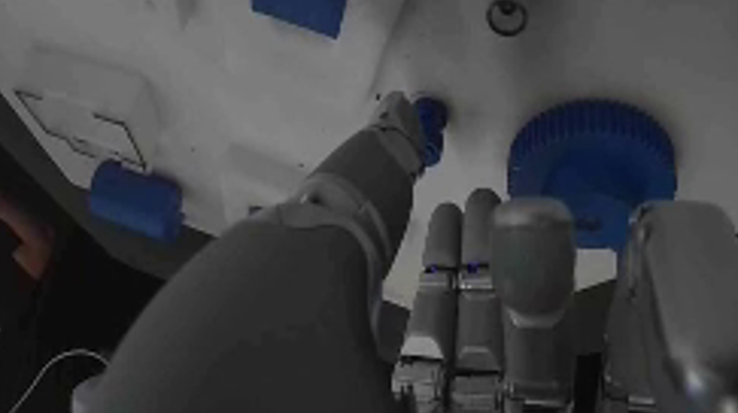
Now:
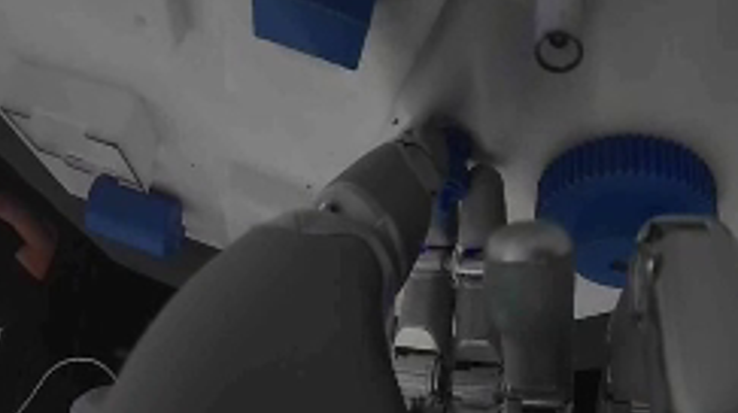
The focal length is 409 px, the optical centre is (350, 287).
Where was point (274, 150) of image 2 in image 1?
[269, 128]
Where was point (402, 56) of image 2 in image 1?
[378, 31]
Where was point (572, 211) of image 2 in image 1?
[542, 172]
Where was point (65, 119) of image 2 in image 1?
[75, 100]
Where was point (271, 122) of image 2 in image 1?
[266, 101]
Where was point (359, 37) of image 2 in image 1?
[340, 11]
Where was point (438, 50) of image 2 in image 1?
[412, 27]
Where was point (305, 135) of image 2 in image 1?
[296, 112]
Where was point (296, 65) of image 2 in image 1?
[287, 43]
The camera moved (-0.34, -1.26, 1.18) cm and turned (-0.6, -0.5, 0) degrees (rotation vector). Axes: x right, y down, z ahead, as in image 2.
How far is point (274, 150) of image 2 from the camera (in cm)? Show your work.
In image 1: (269, 128)
Lens distortion: too large to triangulate
Estimated depth ≈ 15.5 cm
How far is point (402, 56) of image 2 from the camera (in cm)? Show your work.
In image 1: (378, 31)
Lens distortion: too large to triangulate
Estimated depth ≈ 8.8 cm
